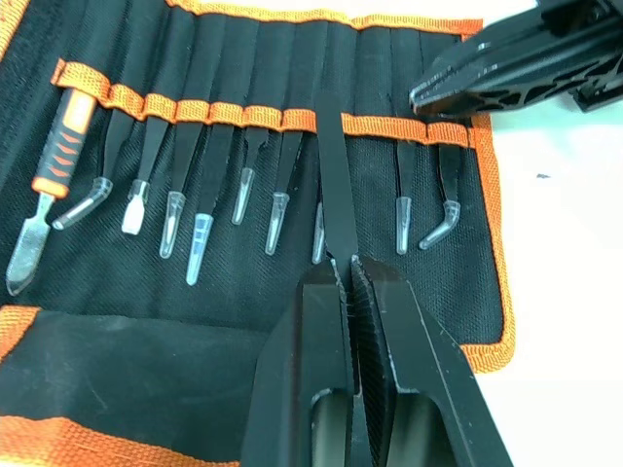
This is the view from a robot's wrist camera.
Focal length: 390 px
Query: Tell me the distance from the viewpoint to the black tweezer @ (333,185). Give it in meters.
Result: Approx. 0.119 m.
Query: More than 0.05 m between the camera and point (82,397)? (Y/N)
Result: Y.
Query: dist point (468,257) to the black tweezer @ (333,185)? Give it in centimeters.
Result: Approx. 6.7 cm.
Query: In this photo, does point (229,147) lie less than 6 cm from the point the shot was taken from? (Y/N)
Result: N.
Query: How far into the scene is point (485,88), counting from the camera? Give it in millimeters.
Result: Approx. 145 mm.
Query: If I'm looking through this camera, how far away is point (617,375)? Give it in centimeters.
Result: Approx. 13.5 cm.
